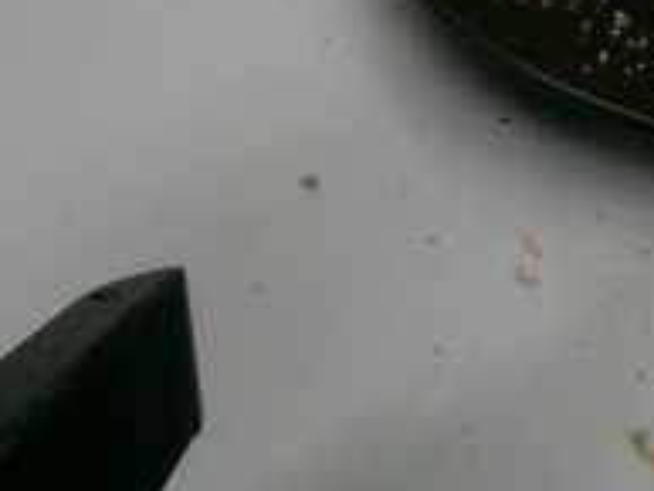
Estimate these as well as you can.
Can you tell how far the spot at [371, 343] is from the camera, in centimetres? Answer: 14.7 centimetres
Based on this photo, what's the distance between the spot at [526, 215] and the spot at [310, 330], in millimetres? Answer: 54 millimetres
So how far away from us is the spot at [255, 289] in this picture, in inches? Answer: 6.2 inches
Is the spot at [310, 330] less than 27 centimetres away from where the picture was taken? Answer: yes
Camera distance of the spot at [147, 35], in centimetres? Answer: 20.4 centimetres
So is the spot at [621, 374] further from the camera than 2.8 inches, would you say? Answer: yes
